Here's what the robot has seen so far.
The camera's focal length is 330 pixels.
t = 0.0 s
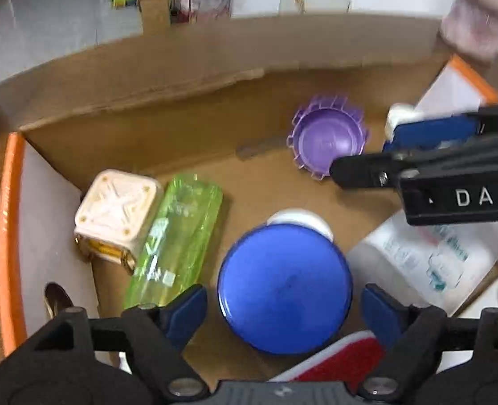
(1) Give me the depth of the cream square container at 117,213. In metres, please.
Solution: 0.162 metres
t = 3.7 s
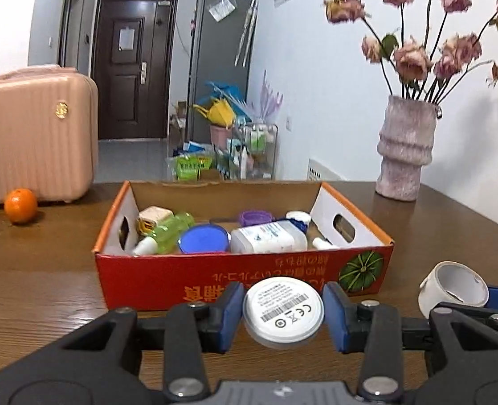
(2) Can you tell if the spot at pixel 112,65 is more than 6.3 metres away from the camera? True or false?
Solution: False
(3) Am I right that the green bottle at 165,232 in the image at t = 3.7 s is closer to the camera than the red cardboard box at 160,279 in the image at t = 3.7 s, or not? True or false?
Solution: False
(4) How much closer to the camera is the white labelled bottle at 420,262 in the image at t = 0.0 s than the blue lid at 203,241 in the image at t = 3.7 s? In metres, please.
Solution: 0.284 metres
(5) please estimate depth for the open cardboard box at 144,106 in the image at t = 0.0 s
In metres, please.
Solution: 0.173 metres
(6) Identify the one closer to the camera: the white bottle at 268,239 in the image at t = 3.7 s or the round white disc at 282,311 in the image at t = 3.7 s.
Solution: The round white disc
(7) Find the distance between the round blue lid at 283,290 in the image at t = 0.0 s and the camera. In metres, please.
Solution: 0.154 metres
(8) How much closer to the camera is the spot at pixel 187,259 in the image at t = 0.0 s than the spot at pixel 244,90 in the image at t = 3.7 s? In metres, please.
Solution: 2.953 metres
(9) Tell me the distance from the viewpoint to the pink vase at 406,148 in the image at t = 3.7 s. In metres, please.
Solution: 0.678 metres
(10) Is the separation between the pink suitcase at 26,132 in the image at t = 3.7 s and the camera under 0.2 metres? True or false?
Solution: False
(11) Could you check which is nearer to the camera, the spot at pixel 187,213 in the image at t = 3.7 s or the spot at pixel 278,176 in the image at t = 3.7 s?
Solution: The spot at pixel 187,213 in the image at t = 3.7 s
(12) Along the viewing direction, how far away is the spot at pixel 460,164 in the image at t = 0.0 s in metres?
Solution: 0.103 metres
